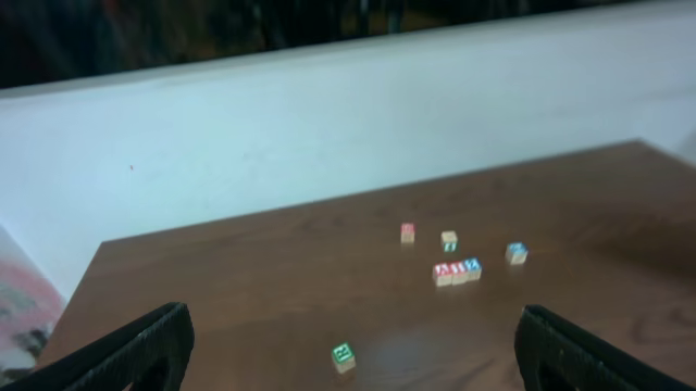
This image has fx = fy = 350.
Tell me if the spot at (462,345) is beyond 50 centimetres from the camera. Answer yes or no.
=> Yes
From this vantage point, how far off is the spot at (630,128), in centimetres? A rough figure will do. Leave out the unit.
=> 110
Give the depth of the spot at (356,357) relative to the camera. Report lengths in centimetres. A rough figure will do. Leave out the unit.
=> 60
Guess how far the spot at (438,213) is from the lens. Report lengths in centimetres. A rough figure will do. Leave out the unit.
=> 89
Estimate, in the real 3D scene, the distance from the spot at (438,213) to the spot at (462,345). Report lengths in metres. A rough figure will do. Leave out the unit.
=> 0.36
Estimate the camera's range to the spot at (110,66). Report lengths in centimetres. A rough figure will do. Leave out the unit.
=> 77
